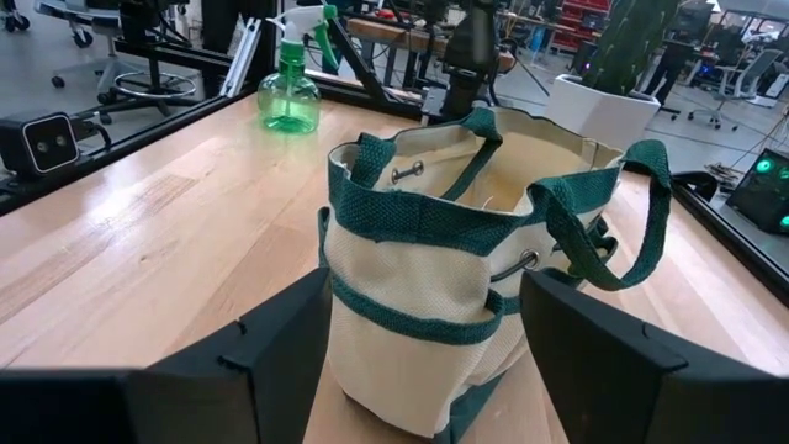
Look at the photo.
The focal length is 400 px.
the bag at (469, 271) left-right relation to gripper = Right.
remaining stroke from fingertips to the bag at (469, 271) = 4.1 centimetres.
